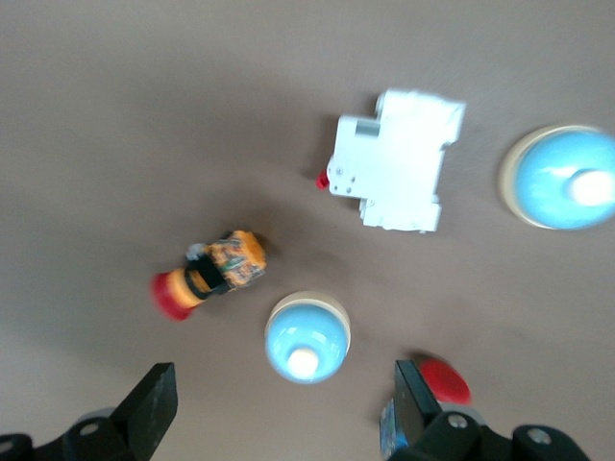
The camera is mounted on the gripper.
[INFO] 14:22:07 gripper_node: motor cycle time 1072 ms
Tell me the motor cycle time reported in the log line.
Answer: The log line reports a motor cycle time of 1072 ms.
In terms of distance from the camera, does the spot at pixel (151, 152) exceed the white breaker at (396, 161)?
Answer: Yes.
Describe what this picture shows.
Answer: A gripper's black fingers reach in over a plain grey-brown surface holding a white circuit breaker, two round blue-topped objects with pale rims, a small orange and black item with a red end, and a partly hidden item with a red top.
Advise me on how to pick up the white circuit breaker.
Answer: Grip it firmly but gently across its narrower part, keeping the fingers clear of the small red part on its side.
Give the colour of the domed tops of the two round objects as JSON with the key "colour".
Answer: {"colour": "light blue"}
